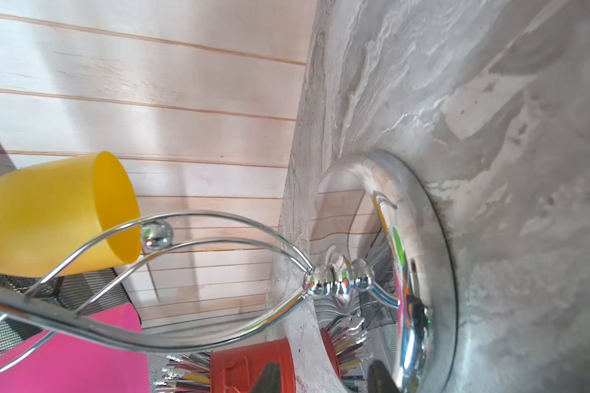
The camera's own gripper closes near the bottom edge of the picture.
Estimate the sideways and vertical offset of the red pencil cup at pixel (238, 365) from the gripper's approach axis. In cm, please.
11.5 cm to the left / 27.2 cm down
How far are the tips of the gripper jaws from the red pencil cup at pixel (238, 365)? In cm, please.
about 36.3 cm
